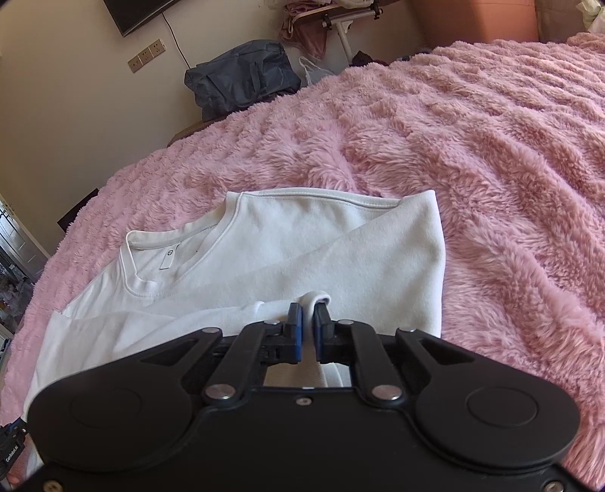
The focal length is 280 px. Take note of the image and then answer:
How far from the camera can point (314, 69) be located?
1.205 meters

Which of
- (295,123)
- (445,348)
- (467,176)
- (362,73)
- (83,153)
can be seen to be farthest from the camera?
(83,153)

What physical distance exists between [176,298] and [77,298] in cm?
27.3

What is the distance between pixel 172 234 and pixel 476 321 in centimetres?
33.4

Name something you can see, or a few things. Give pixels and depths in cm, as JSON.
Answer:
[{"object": "white shirt", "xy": [264, 257], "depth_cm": 23.3}]

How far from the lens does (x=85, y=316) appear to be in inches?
11.52

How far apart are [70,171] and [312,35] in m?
1.969

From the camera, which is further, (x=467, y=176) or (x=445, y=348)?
(x=467, y=176)

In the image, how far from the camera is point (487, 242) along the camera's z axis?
6.25 inches

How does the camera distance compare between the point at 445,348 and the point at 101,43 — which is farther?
the point at 101,43

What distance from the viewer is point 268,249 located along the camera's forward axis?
23.7 centimetres

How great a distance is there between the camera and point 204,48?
1194 millimetres

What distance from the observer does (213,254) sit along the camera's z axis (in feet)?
0.843

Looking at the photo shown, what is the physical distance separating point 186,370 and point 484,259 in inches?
6.83

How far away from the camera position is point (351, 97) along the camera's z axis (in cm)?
46.1

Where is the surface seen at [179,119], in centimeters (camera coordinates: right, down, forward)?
(-74.1, -74.7, 145.1)

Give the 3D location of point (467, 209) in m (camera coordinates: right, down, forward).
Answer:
(0.125, -0.026, 0.186)

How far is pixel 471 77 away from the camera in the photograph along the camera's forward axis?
1.179 ft
